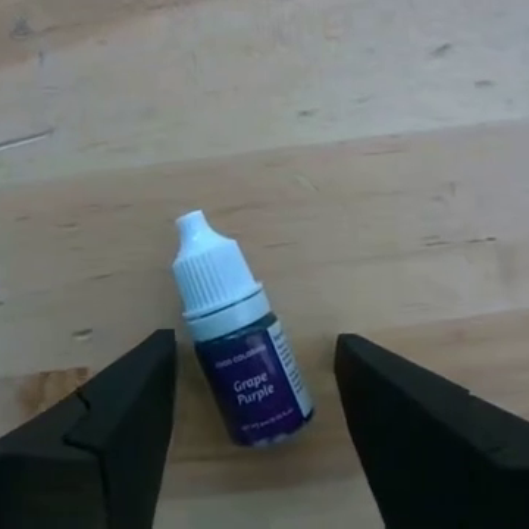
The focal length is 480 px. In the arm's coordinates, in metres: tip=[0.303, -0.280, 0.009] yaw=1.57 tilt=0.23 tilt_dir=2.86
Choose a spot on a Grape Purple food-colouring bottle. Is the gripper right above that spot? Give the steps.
Grape Purple food-colouring bottle: at (241, 344)
Where the gripper would land: (258, 352)
Gap right in the image ≈ -0.006 m
Gap up in the image ≈ 0.007 m
Image right, in the arm's axes = (cos(yaw), sin(yaw)) = (cos(1.57), sin(1.57)) = (0.001, 1.000)
Image up, in the arm's axes = (-sin(yaw), cos(yaw)) = (-1.000, 0.001)
Move = gap right × image right + gap up × image up = -0.006 × (0.001, 1.000) + 0.007 × (-1.000, 0.001) = (-0.007, -0.006) m
Target = tip + move = (0.303, -0.280) + (-0.007, -0.006) = (0.296, -0.286) m
Length of the move = √((-0.007)² + (-0.006)²) = 0.009 m
Lined up (within 0.02 m)? 0.009 < 0.02, so yes
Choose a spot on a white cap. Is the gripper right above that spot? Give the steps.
White cap: at (218, 284)
Where the gripper would land: (258, 352)
Gap right in the image ≈ -0.010 m
Gap up in the image ≈ 0.019 m
Image right, in the arm's axes = (cos(yaw), sin(yaw)) = (cos(1.57), sin(1.57)) = (0.001, 1.000)
Image up, in the arm's axes = (-sin(yaw), cos(yaw)) = (-1.000, 0.001)
Move = gap right × image right + gap up × image up = -0.010 × (0.001, 1.000) + 0.019 × (-1.000, 0.001) = (-0.019, -0.010) m
Target = tip + move = (0.303, -0.280) + (-0.019, -0.010) = (0.284, -0.290) m
Length of the move = √((-0.019)² + (-0.010)²) = 0.021 m
Lined up (within 0.02 m)? 0.021 ≥ 0.02, so no
